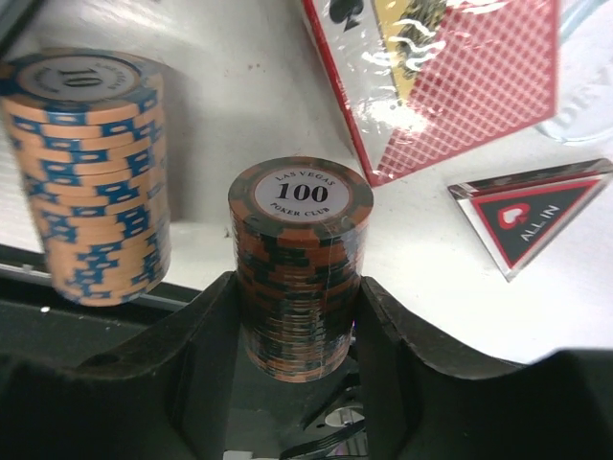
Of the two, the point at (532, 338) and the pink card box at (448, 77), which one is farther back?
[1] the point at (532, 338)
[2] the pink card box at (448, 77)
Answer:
1
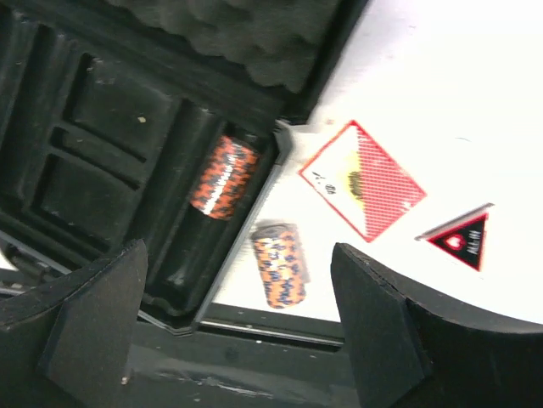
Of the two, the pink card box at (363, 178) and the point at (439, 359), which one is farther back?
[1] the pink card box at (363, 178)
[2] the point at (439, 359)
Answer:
1
